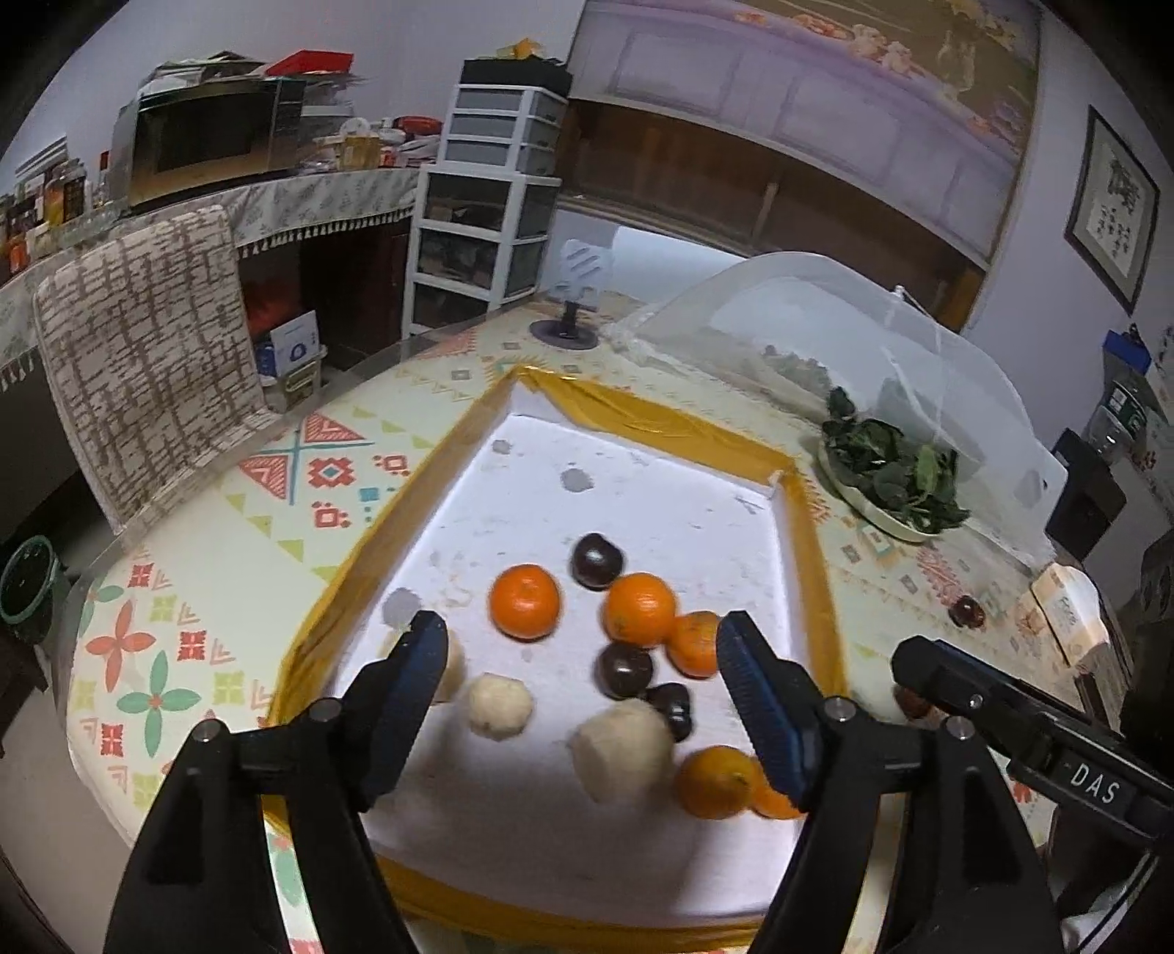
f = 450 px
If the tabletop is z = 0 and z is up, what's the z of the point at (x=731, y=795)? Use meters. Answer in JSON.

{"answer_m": 0.032}

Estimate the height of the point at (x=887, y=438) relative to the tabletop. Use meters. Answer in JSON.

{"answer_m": 0.066}

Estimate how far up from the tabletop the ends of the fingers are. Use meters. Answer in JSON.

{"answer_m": 0.085}

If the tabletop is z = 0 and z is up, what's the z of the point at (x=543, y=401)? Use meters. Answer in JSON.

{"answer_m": 0.020}

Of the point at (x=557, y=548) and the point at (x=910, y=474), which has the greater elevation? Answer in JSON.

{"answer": "point at (x=910, y=474)"}

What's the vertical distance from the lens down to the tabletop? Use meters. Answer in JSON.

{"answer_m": 0.195}

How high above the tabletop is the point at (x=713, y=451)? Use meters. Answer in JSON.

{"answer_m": 0.024}

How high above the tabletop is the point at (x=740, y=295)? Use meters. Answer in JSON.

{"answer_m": 0.101}

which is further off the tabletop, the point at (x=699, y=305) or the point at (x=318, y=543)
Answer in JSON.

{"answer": "point at (x=699, y=305)"}

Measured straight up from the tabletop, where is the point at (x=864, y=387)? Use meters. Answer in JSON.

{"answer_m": 0.058}

